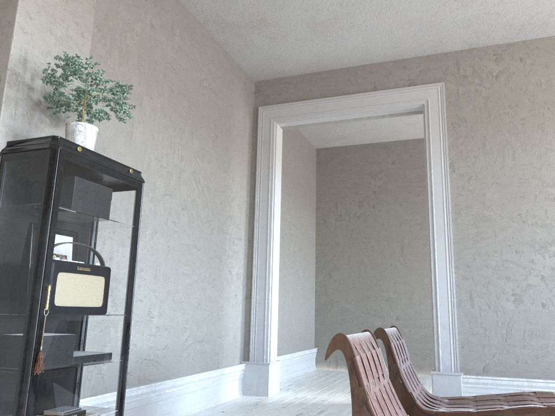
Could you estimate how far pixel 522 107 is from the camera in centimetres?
436

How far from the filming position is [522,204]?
419 cm

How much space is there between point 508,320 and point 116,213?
3311 mm

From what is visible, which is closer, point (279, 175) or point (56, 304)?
point (56, 304)

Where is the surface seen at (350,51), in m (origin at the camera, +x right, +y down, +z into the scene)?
(0.52, -1.54, 4.71)

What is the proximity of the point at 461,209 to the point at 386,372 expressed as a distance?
8.43 feet

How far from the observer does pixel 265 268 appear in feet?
15.8

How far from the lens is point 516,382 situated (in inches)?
153

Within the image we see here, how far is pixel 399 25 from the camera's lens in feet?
14.0

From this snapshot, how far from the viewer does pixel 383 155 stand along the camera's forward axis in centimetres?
715

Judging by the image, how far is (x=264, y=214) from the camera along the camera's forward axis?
496 cm

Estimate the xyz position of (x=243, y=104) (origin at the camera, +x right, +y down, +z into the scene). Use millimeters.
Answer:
(-576, -1094, 5062)

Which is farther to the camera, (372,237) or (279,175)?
(372,237)

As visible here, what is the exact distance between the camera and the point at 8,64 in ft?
7.20

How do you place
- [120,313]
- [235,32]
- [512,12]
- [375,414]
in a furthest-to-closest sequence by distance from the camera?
1. [235,32]
2. [512,12]
3. [120,313]
4. [375,414]

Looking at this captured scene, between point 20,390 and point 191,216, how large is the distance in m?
2.33

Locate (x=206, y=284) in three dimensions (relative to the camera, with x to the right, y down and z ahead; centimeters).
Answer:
(-79, 66, 414)

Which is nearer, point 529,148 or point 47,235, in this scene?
point 47,235

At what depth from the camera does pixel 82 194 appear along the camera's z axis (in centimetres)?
201

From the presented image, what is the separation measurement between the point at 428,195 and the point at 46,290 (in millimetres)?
3435

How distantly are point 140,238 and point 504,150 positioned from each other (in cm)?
320

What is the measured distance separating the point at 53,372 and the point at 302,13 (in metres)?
3.40

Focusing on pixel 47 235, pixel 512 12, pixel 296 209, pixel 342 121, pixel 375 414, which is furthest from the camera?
pixel 296 209
